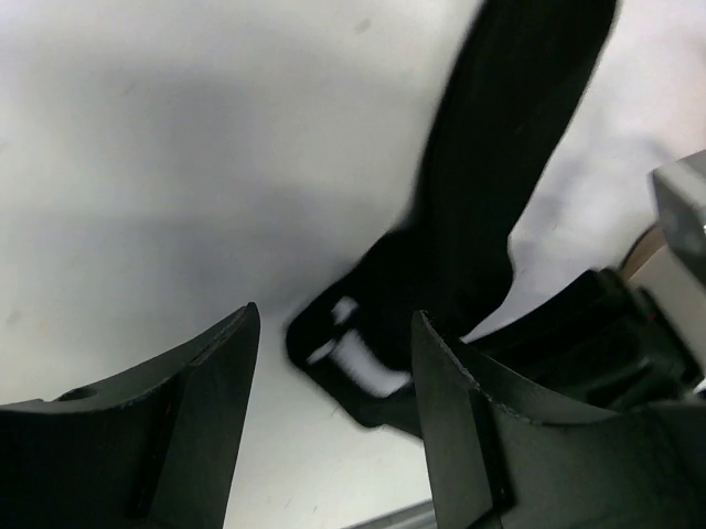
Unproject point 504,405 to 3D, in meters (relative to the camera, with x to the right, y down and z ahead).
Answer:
(0.025, 0.022, 0.069)

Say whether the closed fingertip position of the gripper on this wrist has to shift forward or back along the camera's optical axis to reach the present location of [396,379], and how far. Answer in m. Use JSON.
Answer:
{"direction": "forward", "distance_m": 0.049}

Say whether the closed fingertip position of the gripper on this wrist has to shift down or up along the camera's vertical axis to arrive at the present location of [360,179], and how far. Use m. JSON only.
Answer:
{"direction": "up", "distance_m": 0.053}

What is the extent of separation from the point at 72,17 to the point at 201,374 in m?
0.092

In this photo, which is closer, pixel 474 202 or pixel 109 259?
pixel 109 259

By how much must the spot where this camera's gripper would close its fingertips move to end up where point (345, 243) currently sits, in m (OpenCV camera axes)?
(0.004, -0.028, 0.033)

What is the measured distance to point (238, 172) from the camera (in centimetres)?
14.4

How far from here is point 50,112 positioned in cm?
11.1

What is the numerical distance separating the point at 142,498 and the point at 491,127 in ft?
0.589

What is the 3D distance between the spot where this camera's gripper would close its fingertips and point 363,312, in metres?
0.044

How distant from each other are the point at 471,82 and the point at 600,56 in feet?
0.297

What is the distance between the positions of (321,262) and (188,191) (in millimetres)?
62

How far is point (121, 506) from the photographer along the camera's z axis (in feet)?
0.223

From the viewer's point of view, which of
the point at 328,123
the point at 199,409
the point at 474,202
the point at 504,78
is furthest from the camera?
the point at 474,202

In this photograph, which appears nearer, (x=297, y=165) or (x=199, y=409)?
(x=199, y=409)

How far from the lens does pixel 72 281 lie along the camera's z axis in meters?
0.132

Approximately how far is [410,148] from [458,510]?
134mm

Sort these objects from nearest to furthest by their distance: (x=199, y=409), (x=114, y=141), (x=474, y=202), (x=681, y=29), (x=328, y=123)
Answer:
(x=199, y=409), (x=114, y=141), (x=328, y=123), (x=474, y=202), (x=681, y=29)

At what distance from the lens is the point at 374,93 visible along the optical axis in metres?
0.157

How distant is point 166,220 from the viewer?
139 millimetres

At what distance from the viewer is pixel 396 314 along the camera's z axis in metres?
0.201

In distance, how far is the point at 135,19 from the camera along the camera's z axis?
111 mm

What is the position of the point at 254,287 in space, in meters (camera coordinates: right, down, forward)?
(-0.038, 0.008, 0.168)

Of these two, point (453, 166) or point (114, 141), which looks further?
point (453, 166)

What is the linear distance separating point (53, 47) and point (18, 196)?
40 millimetres

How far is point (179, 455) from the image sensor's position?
0.275 feet

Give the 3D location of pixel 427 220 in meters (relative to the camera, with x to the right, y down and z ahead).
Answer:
(0.034, -0.021, 0.194)
